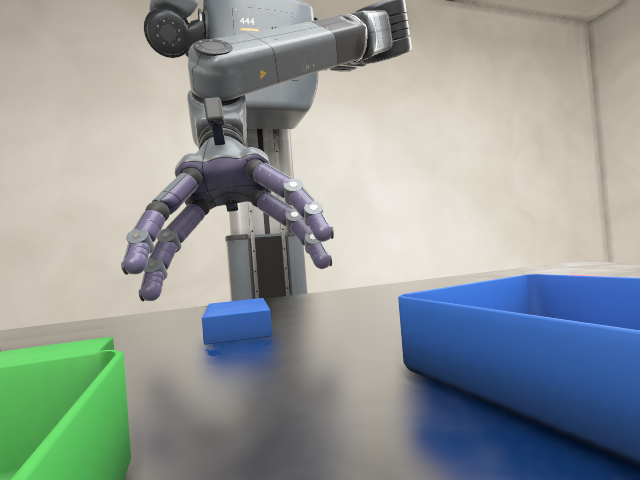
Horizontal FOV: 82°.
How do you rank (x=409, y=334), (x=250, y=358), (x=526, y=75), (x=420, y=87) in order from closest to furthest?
(x=409, y=334)
(x=250, y=358)
(x=420, y=87)
(x=526, y=75)

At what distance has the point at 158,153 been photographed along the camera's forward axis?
1.859 m

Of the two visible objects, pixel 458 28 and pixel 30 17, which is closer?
pixel 30 17

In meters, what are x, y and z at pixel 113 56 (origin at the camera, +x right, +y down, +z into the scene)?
(-1.011, -0.898, 1.812)

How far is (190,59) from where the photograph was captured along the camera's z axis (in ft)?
1.546

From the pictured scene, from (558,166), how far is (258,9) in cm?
257.8

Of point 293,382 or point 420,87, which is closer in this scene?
point 293,382

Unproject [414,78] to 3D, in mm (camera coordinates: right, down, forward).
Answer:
(597, -1021, 2340)

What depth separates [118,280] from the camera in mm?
1782

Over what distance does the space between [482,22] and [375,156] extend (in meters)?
1.281

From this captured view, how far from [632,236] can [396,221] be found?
71.20 inches

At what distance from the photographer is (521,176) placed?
101.55 inches

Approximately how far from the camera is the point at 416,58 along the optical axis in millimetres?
2350

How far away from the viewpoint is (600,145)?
9.214 feet

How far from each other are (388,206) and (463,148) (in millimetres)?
688

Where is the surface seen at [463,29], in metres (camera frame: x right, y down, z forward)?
(0.958, -1.406, 2.472)

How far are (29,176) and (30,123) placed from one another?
0.244 m

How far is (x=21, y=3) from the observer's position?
5.584 feet

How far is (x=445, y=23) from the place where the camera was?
2.429 metres

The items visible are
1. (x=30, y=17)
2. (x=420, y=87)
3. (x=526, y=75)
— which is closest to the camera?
(x=30, y=17)

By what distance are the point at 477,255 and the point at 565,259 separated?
0.776m

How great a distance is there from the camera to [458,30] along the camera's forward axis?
2.459m

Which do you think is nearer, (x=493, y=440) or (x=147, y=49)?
(x=493, y=440)
